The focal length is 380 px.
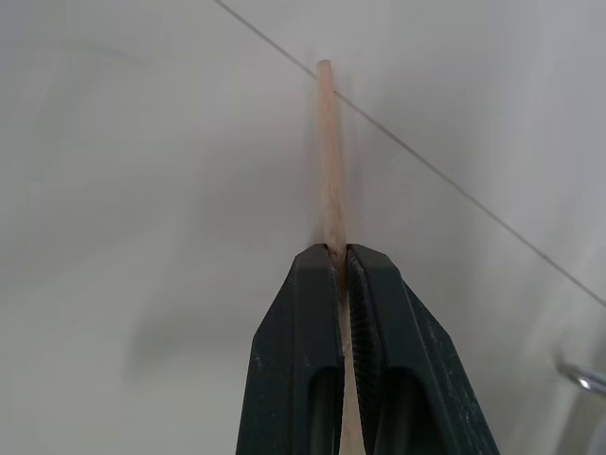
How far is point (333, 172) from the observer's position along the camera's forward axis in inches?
4.29

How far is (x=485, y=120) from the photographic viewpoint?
0.13 metres

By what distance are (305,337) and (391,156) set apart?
0.234 ft

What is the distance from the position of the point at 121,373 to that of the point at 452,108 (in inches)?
4.94

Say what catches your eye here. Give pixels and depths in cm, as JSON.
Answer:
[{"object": "wooden chopsticks", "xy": [329, 151], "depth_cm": 11.0}]

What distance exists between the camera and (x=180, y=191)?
9.9 cm

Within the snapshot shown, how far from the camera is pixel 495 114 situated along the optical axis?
0.422ft

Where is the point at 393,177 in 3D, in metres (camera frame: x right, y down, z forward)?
(0.028, -0.016, 0.115)

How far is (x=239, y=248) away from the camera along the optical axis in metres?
0.10

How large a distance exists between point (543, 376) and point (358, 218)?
8.6 cm

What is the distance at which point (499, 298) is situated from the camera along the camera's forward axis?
12.3 centimetres

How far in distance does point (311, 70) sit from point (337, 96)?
0.01 m

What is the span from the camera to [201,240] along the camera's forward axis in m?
0.10

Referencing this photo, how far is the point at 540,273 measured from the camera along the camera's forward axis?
0.13 metres

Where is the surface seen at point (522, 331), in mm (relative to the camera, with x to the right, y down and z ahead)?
(74, 34, 125)
